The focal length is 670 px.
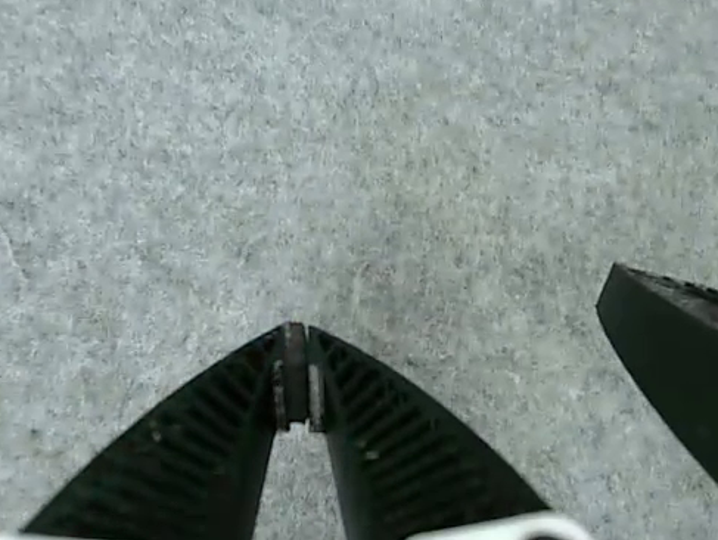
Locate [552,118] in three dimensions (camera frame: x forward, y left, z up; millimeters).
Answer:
(324, -93, 73)

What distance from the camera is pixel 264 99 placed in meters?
0.27

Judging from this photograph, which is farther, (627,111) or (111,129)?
(627,111)

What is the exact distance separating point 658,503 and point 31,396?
0.26 meters

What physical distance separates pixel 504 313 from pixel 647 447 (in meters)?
0.09

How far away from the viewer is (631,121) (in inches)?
13.57

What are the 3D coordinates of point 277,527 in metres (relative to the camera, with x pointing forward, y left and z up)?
(0.237, 0.028, -0.089)

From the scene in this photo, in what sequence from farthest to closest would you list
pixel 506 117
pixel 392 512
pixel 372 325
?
pixel 506 117 → pixel 372 325 → pixel 392 512

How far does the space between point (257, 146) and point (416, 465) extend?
0.19 metres

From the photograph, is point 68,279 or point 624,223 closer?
point 68,279

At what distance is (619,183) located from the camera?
33.3 cm

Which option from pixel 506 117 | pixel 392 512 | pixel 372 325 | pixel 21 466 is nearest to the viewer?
pixel 392 512

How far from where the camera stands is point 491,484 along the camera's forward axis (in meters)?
0.09

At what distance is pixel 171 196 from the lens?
244 millimetres

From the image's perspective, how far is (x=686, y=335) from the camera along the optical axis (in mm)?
120

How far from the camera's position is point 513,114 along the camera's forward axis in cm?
31.5

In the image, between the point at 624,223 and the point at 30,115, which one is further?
the point at 624,223

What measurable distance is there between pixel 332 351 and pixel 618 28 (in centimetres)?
30.4

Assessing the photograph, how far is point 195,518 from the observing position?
8.5cm

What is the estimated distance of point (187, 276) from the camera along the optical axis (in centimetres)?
24.0

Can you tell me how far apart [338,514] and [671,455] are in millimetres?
163

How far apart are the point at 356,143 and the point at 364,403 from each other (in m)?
0.18

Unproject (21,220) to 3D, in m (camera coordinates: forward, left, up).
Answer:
(0.222, 0.114, 0.017)
